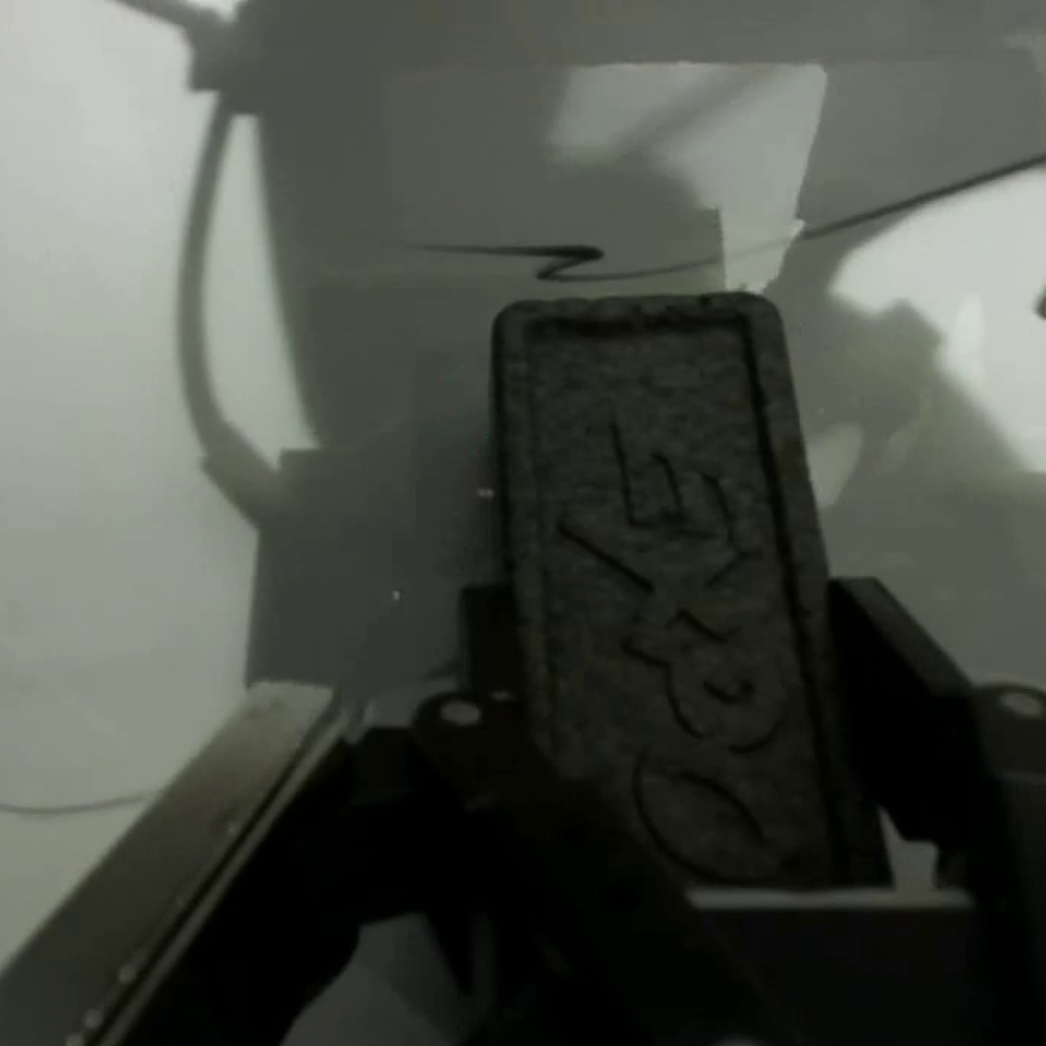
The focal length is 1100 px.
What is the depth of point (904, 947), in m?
0.091
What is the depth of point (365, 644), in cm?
18.2
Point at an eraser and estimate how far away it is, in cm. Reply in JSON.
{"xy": [661, 510], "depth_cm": 15.9}
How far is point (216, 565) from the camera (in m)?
0.190
